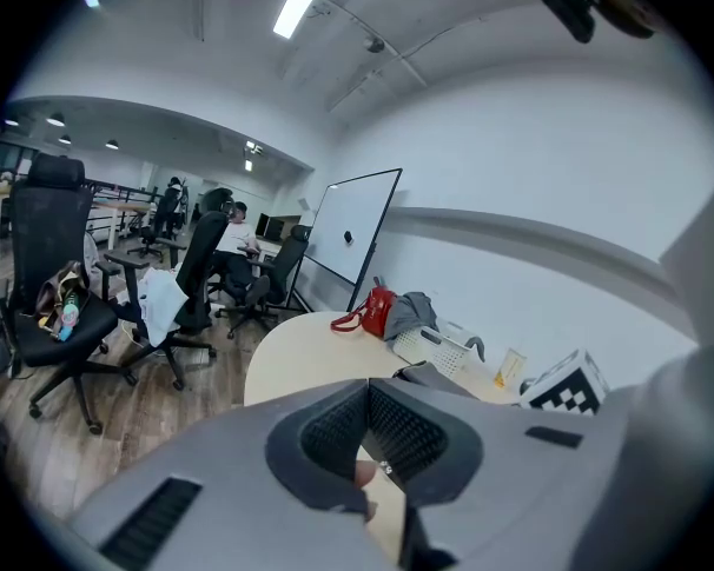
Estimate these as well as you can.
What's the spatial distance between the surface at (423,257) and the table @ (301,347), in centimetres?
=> Around 97.6 cm.
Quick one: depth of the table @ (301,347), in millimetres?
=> Roughly 446 mm.
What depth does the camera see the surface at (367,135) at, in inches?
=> About 71.1 in.
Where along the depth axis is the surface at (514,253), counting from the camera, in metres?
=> Looks like 0.705 m.
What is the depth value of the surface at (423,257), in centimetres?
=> Somewhere near 113.5 cm.
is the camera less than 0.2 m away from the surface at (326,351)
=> No.
